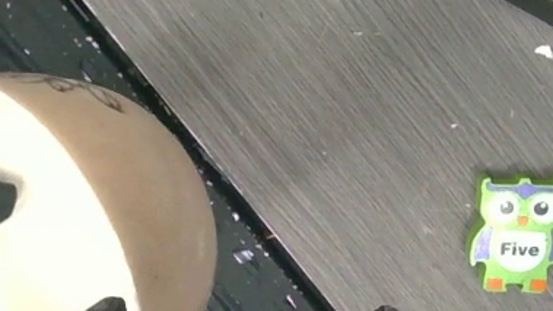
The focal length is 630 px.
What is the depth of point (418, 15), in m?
0.359
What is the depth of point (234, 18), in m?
0.375
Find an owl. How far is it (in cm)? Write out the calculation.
Pixel: (517, 241)
Edge pixels: (515, 283), (520, 179)
Size in the image = sqrt((520 - 515)**2 + (283 - 179)**2) = 104 px
Physical size ~ 6.2 cm
Depth = focal length * physical size / size in the image = 630 * 6.2 / 104 = 37.6 cm
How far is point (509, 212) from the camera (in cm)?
36.4
